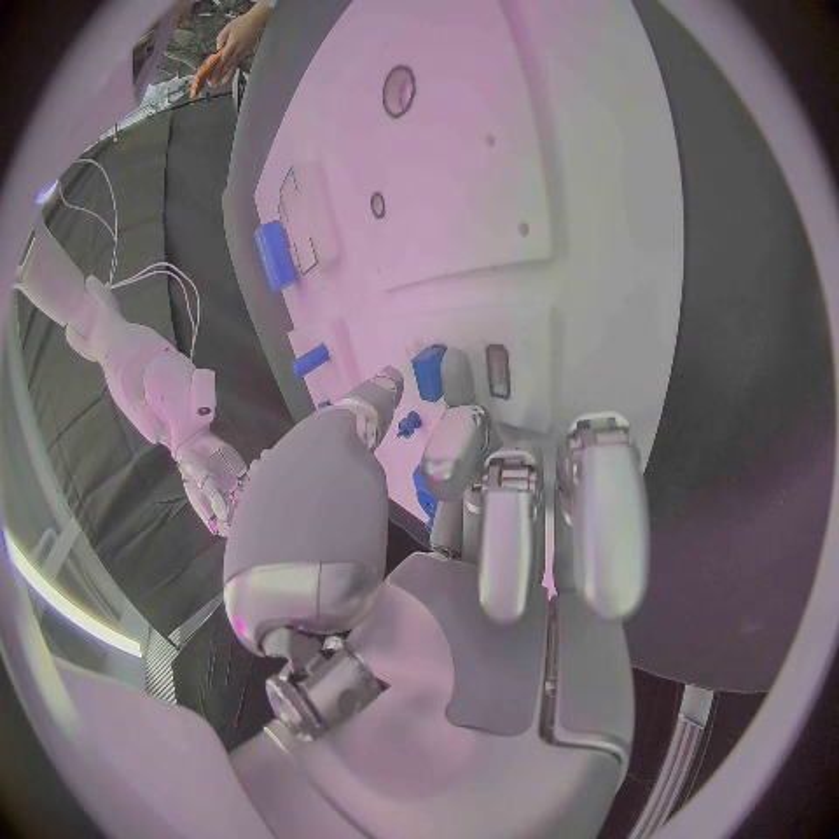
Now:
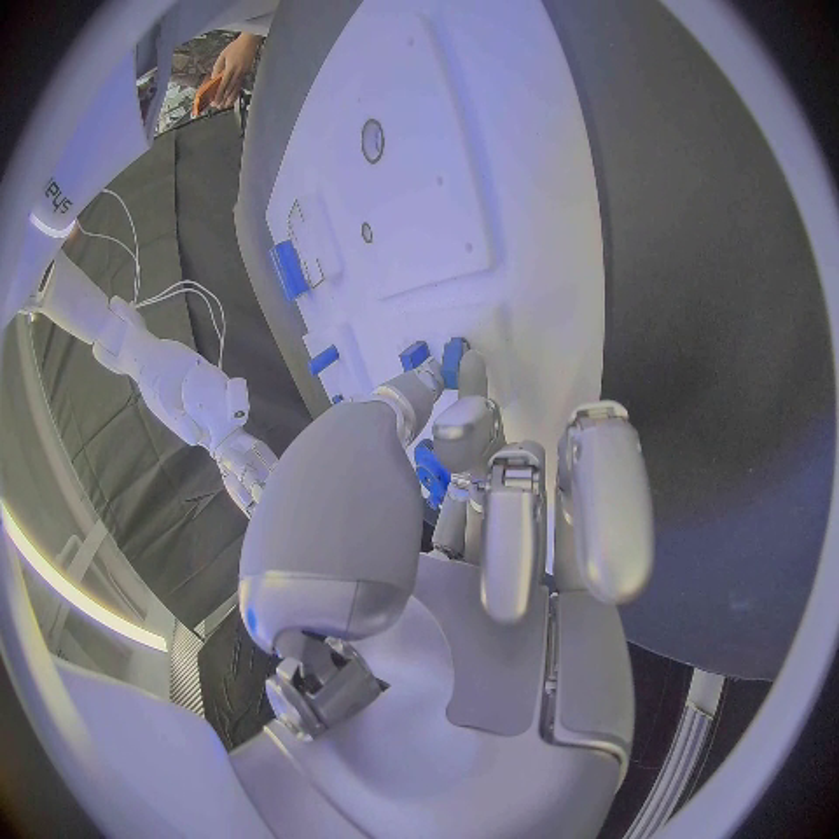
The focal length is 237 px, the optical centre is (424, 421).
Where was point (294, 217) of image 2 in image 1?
[287, 189]
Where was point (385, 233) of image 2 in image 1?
[403, 205]
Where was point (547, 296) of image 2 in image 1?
[616, 304]
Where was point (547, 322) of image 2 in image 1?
[611, 336]
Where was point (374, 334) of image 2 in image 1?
[374, 333]
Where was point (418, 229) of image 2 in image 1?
[452, 201]
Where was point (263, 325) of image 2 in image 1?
[246, 321]
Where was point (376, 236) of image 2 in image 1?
[390, 210]
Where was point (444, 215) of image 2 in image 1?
[493, 185]
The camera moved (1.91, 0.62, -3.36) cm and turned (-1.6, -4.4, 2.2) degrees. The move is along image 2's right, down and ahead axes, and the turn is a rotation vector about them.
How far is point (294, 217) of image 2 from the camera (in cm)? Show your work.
In image 1: (287, 189)
Lens distortion: too large to triangulate
Estimated depth: about 17.8 cm
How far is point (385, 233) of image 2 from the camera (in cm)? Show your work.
In image 1: (403, 205)
Lens distortion: too large to triangulate
Estimated depth: about 13.4 cm
